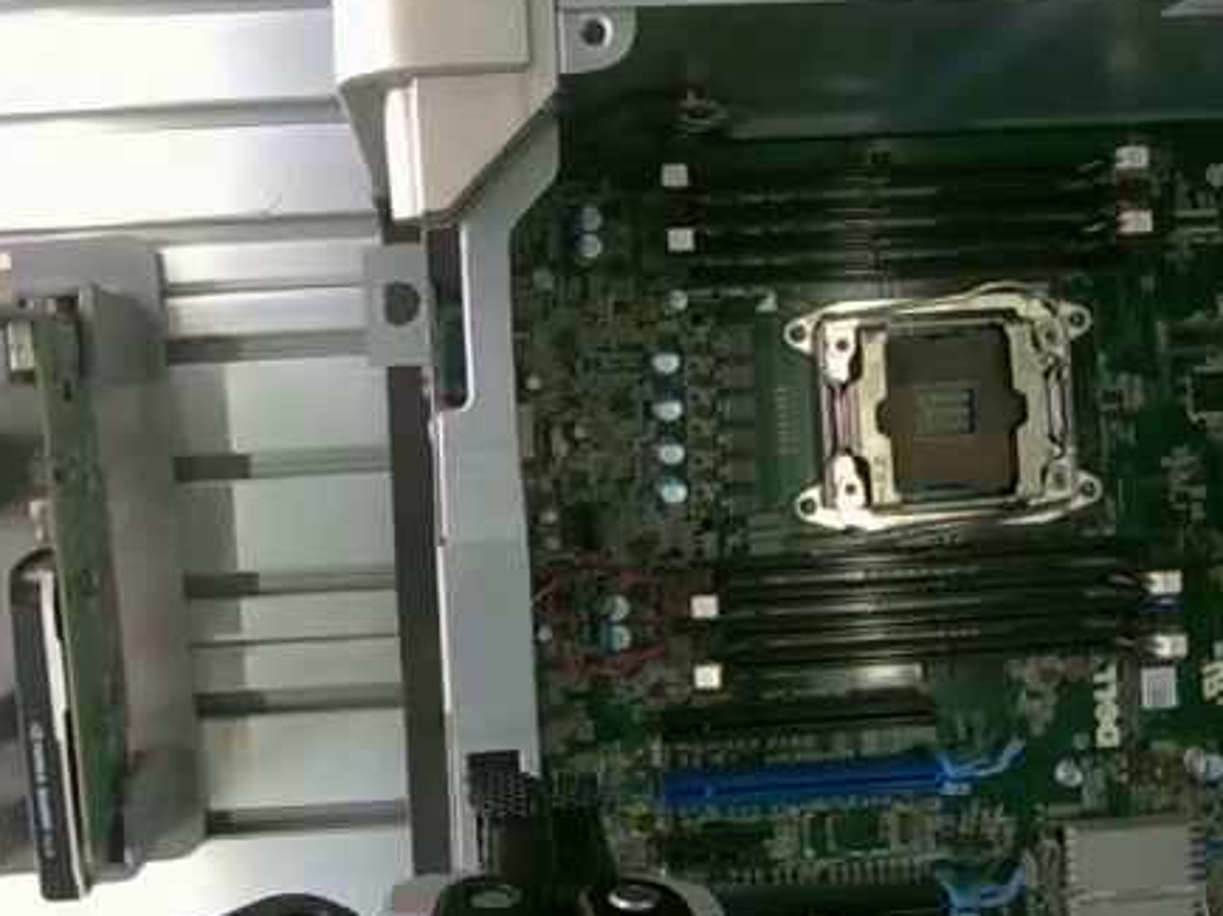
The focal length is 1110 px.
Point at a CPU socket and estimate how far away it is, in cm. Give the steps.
Pixel: (951, 387)
Edges: (821, 417), (1071, 400)
Apparent span = √((1071 − 821)² + (417 − 400)²) = 251 px
Real span ≈ 8.3 cm
Depth = focal length × real span / apparent span = 1110 × 8.3 / 251 = 36.7 cm
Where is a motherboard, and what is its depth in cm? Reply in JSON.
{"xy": [914, 474], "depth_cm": 35.9}
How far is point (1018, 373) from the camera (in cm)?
35.8
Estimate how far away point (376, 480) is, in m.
0.376
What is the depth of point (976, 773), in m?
0.346
